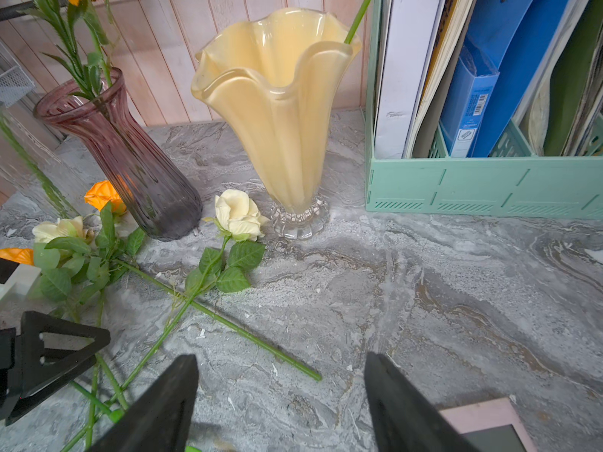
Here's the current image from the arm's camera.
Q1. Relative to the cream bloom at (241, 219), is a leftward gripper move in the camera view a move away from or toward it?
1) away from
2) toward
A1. 2)

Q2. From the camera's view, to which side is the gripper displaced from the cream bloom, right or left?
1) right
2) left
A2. 1)

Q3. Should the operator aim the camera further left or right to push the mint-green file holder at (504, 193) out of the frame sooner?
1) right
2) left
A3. 2)

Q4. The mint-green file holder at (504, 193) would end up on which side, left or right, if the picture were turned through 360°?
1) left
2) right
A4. 2)

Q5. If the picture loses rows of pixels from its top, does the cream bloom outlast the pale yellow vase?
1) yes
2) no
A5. 1)

